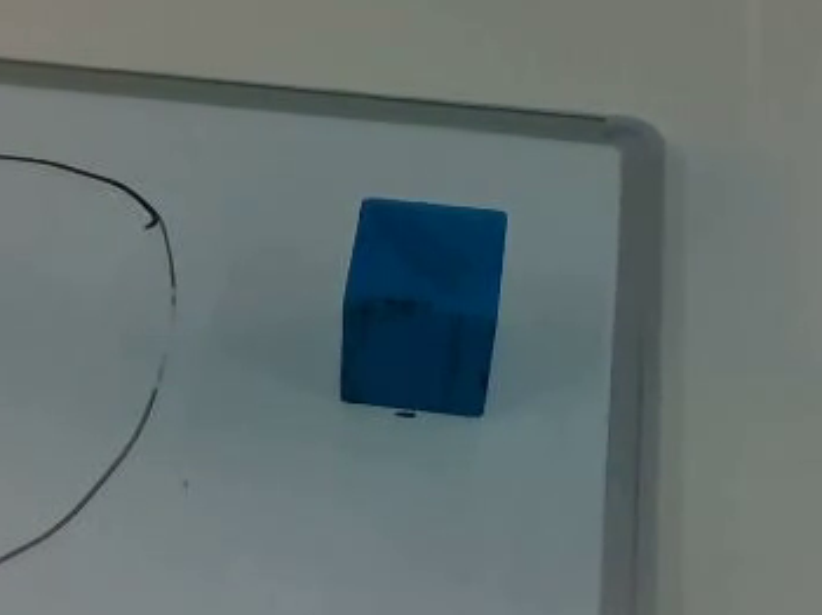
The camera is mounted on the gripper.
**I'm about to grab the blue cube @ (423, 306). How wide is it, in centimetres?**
Somewhere near 4.8 cm.

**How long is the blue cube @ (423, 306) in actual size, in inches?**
2.8 in.

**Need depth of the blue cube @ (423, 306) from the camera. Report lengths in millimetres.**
Estimated at 444 mm.

